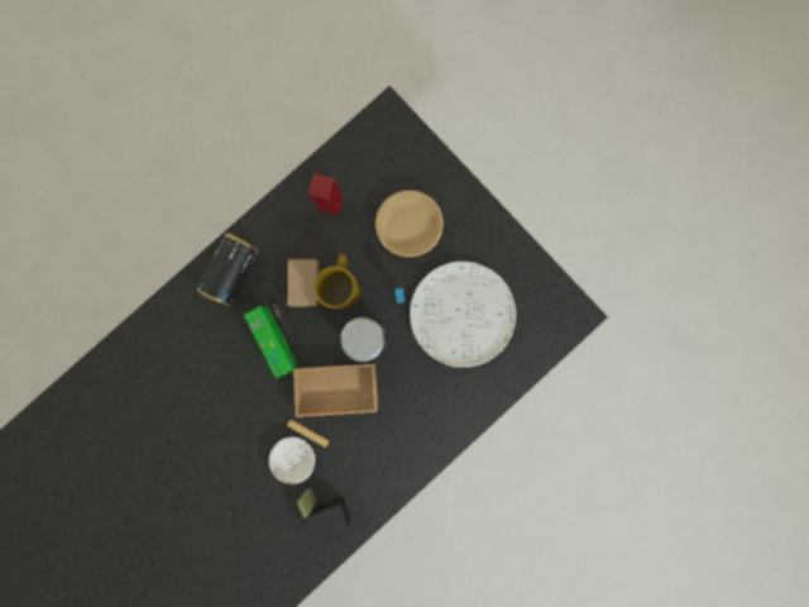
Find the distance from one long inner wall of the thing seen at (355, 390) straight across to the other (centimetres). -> approx. 8.1cm
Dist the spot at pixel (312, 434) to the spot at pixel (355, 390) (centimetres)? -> approx. 11.5cm
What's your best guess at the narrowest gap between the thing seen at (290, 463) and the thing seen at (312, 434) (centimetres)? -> approx. 1.3cm
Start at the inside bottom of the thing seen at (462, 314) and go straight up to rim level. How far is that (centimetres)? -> approx. 1.2cm
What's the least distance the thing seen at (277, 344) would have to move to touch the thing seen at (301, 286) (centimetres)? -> approx. 4.1cm
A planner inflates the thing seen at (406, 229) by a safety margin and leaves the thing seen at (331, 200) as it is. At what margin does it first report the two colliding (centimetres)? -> approx. 7.7cm
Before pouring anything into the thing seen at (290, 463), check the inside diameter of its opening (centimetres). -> approx. 7.8cm
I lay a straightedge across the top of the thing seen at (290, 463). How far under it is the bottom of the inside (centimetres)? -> approx. 2.1cm
